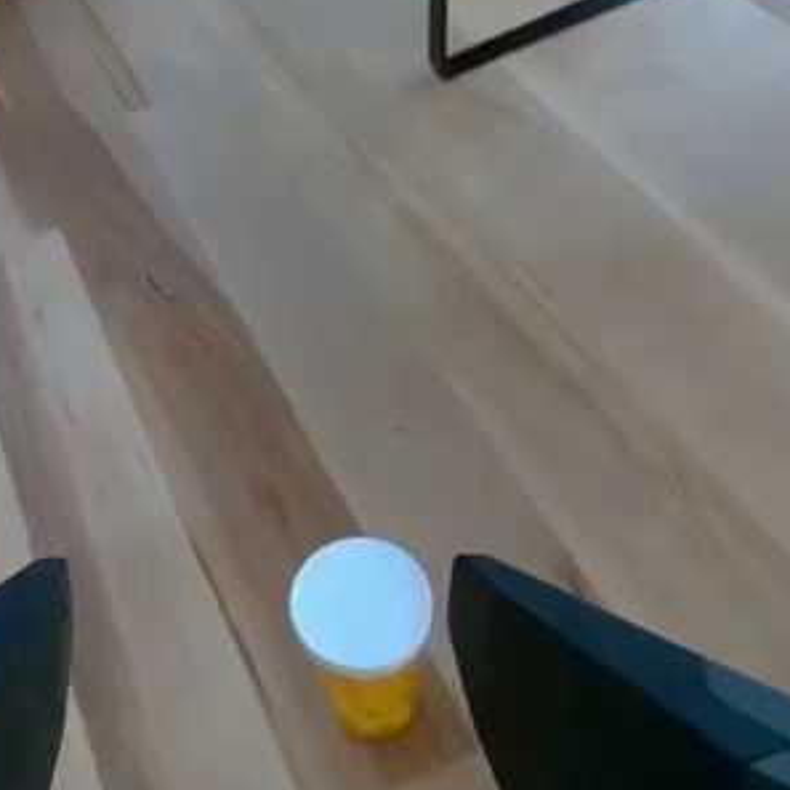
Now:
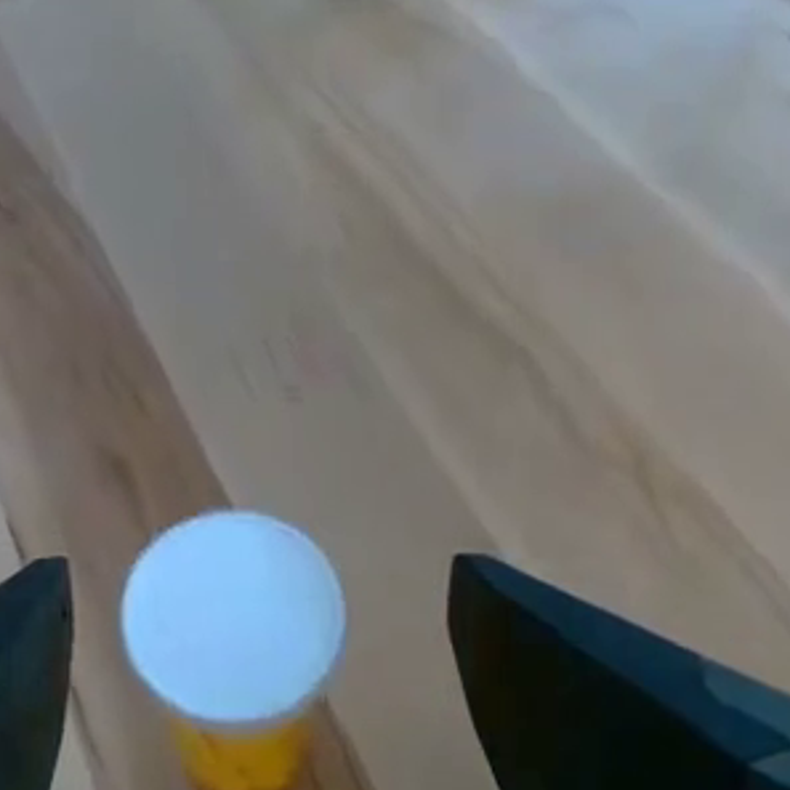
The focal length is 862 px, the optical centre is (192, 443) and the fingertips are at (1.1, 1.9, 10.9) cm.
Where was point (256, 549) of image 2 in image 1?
[377, 563]
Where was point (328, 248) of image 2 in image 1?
[423, 312]
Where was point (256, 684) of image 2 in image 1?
[374, 651]
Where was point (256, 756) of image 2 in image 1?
[381, 702]
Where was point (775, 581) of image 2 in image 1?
out of view
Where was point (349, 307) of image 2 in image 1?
[443, 360]
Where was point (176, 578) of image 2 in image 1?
[325, 582]
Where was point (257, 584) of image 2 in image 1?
[378, 585]
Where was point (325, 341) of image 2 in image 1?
[426, 390]
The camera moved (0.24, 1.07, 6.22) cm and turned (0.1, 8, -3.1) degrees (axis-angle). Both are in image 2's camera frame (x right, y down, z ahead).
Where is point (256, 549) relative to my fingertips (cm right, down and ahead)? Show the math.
Same point in image 1: (377, 563)
Lens distortion: small, but the parallax is too slight for a reliable depth
Depth by eye ≈ 10.3 cm
Right of the camera = (x − centre x) × depth / focal length = (256 − 192) × 10.3 / 862 = 0.8 cm
Down from the camera = (y − centre y) × depth / focal length = (549 − 443) × 10.3 / 862 = 1.3 cm
Offset = (right, down, depth) − fingertips = (0.8, 1.3, 10.3) − (1.1, 1.9, 10.9) = (-0.3, -0.6, -0.6) cm
Between the fingers? yes
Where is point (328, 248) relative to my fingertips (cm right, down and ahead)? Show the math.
Same point in image 1: (423, 312)
Lens distortion: small
Corrected for the turn = (423, 312) rotated by (-0.1, -8, 3.1) degrees = (304, 326)
Disparity in y = 326 − 248 = 78 px
Pixels from centre = 326 − 443 = -117 px
Depth = (focal length × move down − pixels from centre × move ahead) / disparity = (862 × 1.07 − (-117) × 6.22) / 78 = (922.34 − (-727.74)) / 78 = 1650.08 / 78 = 21.2 cm
Right of the camera = (x − centre x) × depth / focal length = (328 − 192) × 21.2 / 862 = 3.3 cm
Down from the camera = (y − centre y) × depth / focal length = (248 − 443) × 21.2 / 862 = -4.8 cm
Offset = (right, down, depth) − fingertips = (3.3, -4.8, 21.2) − (1.1, 1.9, 10.9) = (2.2, -6.7, 10.3) cm
Between the fingers? no
